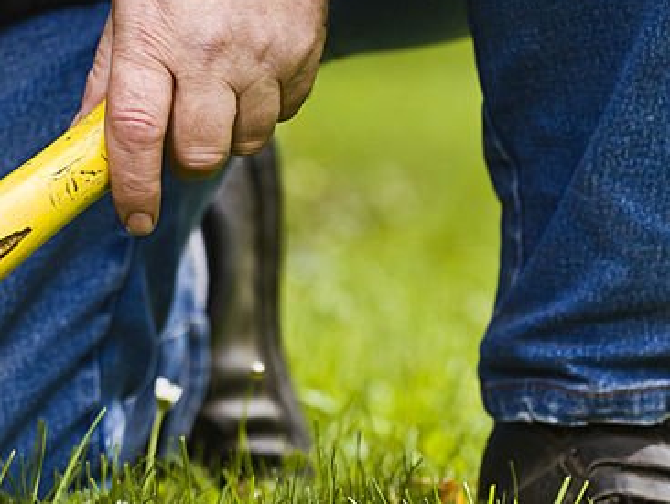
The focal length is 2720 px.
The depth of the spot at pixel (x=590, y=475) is one hundred twenty-five centimetres.
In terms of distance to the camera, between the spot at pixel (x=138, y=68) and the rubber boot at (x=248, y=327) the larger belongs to the rubber boot at (x=248, y=327).
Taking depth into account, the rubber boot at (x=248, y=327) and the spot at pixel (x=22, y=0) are twenty-six centimetres apart.
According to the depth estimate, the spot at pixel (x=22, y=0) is one hundred forty centimetres from the camera.
